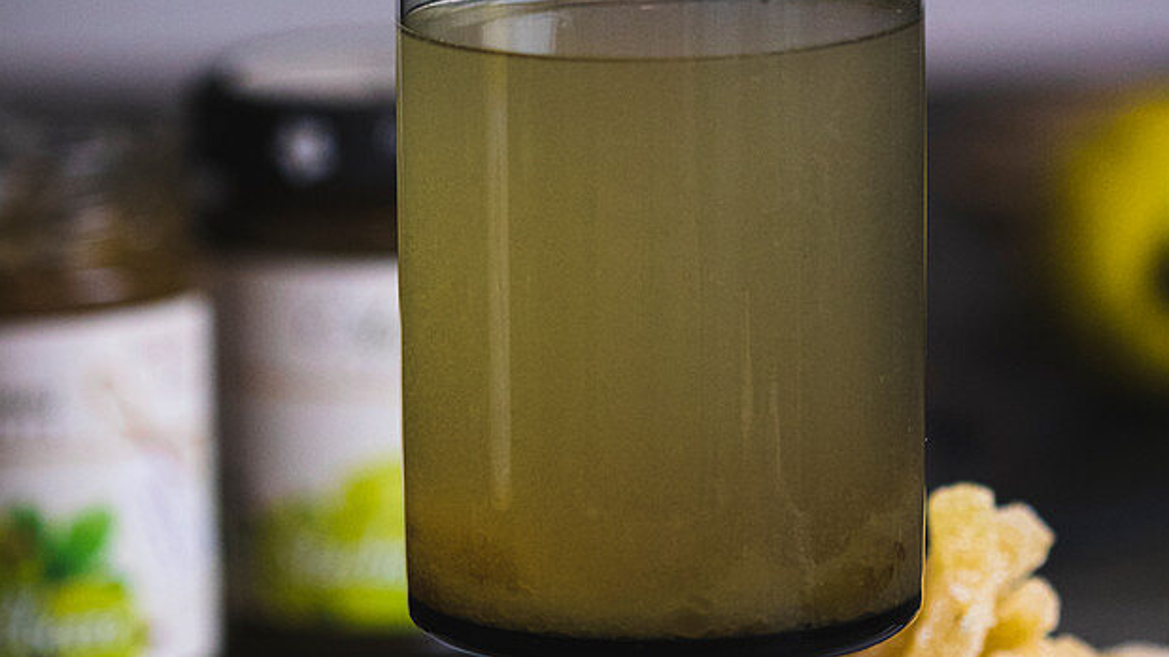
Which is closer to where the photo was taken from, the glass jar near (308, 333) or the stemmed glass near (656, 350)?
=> The stemmed glass.
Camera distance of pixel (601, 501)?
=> Approx. 49.8 centimetres.
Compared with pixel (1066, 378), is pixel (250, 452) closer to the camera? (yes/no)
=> Yes.
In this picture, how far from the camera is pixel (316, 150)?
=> Approx. 73.2 centimetres.
